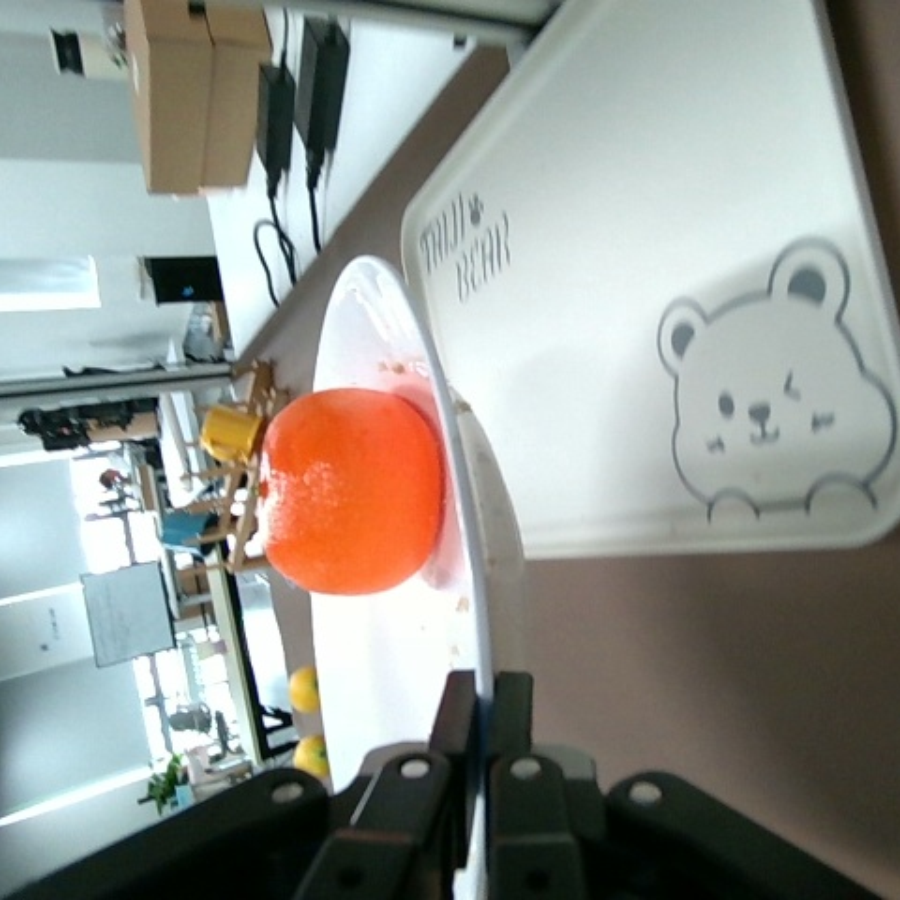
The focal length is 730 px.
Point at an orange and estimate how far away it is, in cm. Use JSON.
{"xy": [351, 454], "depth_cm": 21.6}
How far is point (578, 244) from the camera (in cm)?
38.0
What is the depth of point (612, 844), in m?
0.11
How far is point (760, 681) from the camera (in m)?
0.32
